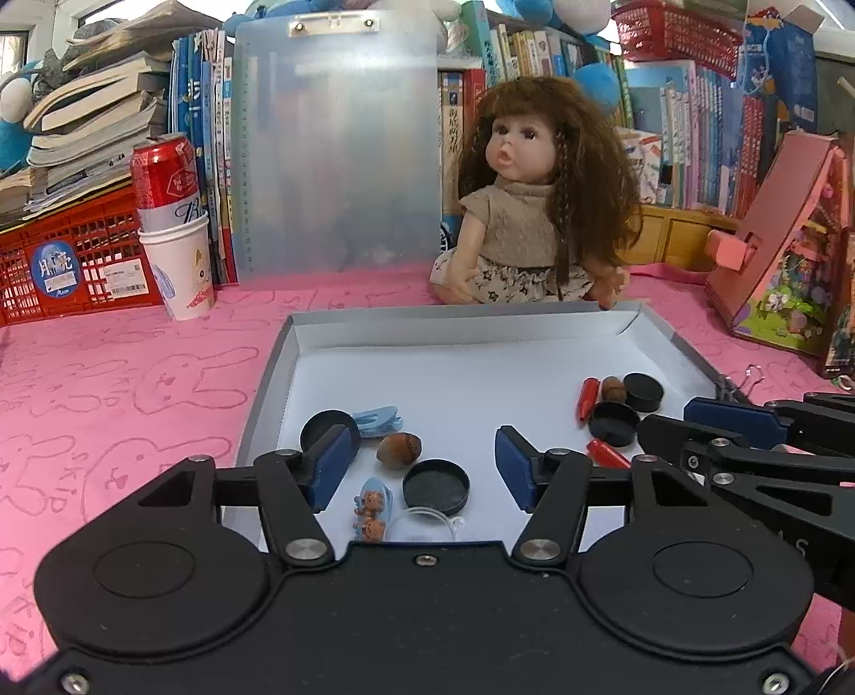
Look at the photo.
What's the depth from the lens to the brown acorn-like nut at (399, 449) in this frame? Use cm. 20cm
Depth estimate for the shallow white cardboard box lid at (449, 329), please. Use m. 0.31m
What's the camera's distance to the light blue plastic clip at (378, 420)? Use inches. 9in
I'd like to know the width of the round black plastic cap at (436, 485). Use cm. 4cm
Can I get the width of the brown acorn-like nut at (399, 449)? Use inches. 1in
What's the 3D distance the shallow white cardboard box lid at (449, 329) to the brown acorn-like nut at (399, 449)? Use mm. 129mm
